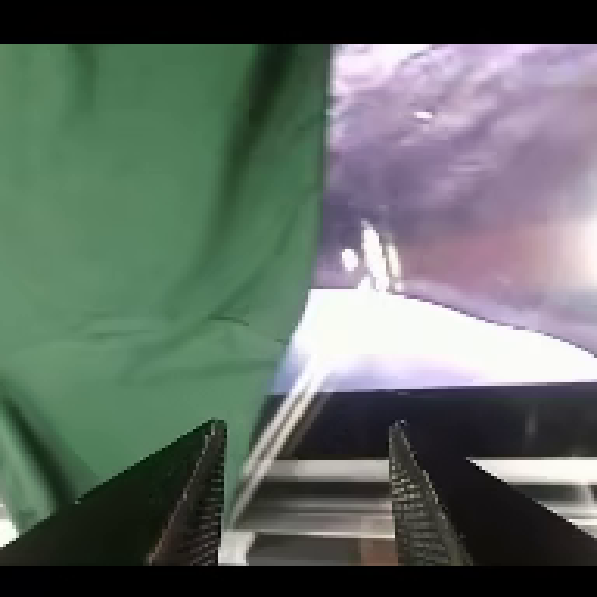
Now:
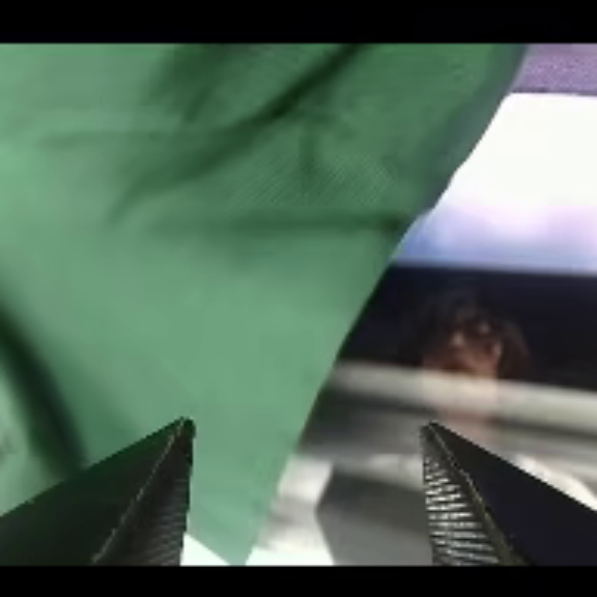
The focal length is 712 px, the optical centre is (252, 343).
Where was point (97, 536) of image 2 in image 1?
on the gripper
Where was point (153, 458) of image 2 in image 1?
on the gripper
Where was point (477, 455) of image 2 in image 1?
on the gripper
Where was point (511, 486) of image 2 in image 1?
on the gripper
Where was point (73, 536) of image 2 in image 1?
on the gripper
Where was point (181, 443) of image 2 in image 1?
on the gripper
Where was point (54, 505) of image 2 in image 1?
on the gripper
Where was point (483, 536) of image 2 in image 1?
on the gripper
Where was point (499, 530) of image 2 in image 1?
on the gripper
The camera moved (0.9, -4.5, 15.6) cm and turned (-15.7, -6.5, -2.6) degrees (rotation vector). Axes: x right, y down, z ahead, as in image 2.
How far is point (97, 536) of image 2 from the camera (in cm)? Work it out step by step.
In image 1: it moves with the camera, so can't triangulate
Depth by eye: about 12.0 cm
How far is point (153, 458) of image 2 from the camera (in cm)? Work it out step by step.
In image 1: it moves with the camera, so can't triangulate
Depth by eye: about 14.4 cm
